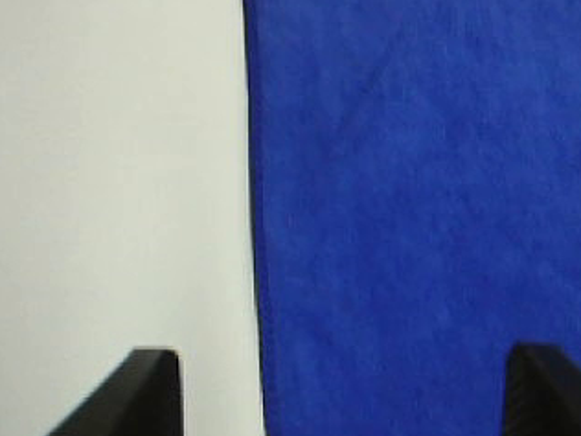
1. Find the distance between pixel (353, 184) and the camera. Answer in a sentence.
From where the picture was taken, pixel (353, 184) is about 365mm away.
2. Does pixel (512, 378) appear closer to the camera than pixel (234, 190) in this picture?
Yes.
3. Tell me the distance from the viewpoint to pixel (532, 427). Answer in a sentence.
The distance between the camera and pixel (532, 427) comes out to 106mm.
